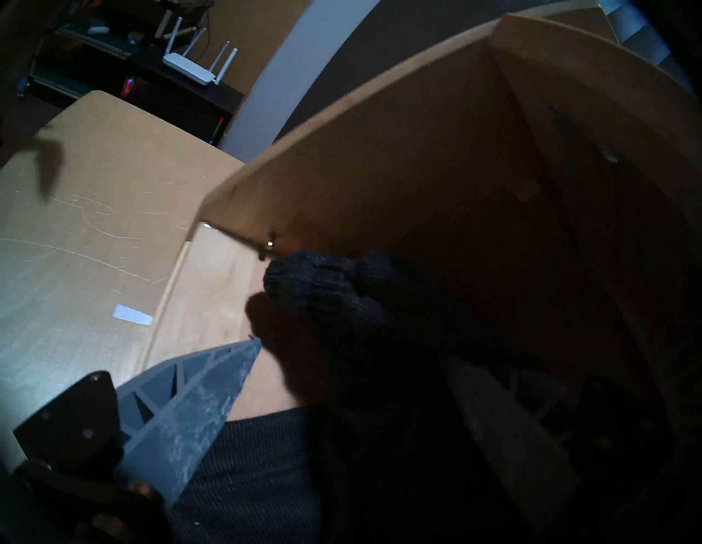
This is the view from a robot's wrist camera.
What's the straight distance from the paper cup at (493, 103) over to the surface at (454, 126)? No paper cup in this image
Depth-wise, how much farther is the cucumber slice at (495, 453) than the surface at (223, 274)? Not visible
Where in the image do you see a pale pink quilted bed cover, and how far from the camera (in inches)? No pale pink quilted bed cover visible
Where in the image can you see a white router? (189, 64)
